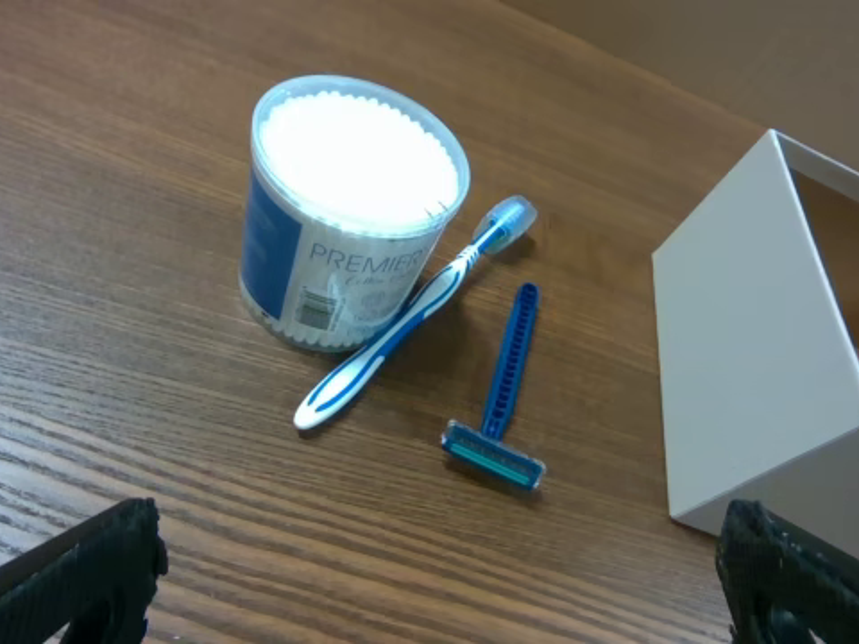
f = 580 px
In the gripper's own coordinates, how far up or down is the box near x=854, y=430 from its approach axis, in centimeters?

Down: 4.3 cm

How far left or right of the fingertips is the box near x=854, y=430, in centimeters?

Right: 13.7 cm

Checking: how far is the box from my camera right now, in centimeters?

Approx. 19.1 cm

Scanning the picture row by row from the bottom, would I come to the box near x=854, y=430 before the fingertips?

No

